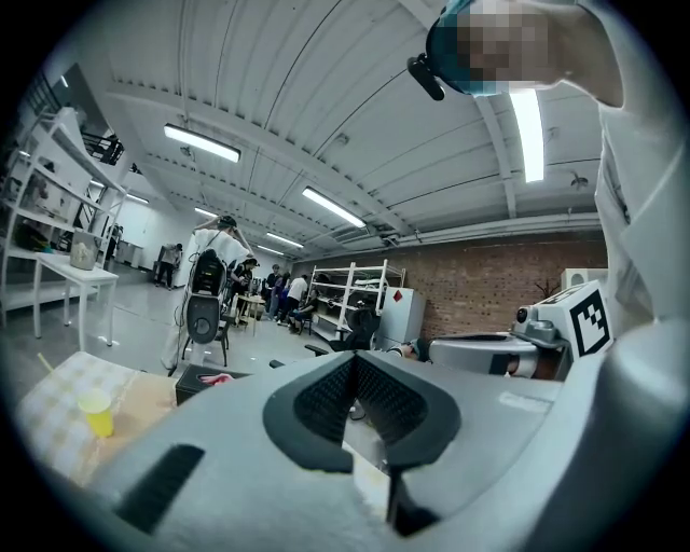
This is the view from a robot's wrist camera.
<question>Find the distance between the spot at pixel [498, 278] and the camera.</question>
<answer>1.9 meters</answer>
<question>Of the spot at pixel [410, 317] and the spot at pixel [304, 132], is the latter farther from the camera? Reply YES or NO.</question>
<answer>NO</answer>
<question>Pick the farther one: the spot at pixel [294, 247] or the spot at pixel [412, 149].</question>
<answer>the spot at pixel [294, 247]</answer>
